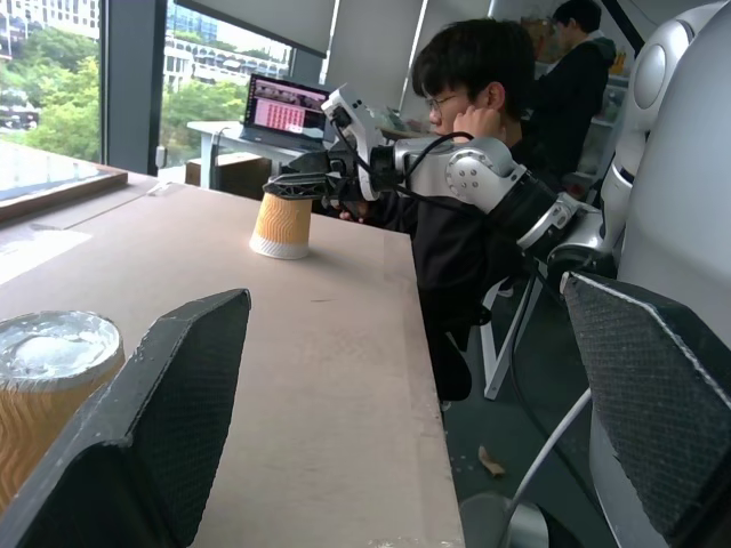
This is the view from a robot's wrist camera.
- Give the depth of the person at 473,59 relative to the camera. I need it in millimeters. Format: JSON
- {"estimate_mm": 803}
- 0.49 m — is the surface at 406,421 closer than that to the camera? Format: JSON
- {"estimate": true}
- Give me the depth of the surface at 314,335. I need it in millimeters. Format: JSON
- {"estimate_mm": 392}
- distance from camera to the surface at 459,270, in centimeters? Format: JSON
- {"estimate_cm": 90.0}
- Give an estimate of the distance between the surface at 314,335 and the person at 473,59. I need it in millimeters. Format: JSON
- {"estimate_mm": 644}
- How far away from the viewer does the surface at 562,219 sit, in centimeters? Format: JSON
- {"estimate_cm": 41.4}
